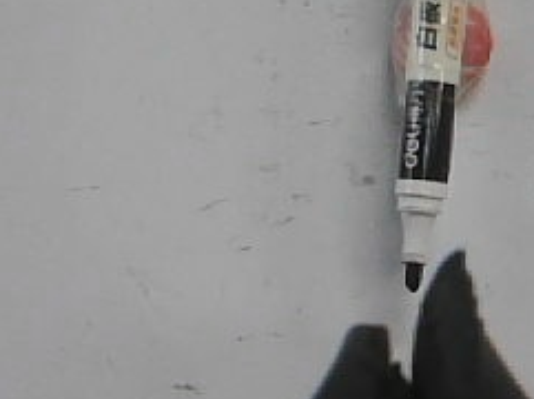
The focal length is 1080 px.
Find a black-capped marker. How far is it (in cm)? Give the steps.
Position in the image: (439, 47)
Opposite edges: (409, 42), (464, 48)
Size in pixels = √((464 − 409)² + (48 − 42)²) = 55 px
Real size ≈ 1.6 cm
Distance = focal length × real size / size in pixels = 1080 × 1.6 / 55 = 31.4 cm
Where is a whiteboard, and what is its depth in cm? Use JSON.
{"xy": [45, 3], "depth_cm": 33.8}
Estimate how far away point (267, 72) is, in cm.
33.2
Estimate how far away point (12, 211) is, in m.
0.330
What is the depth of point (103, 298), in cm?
32.5
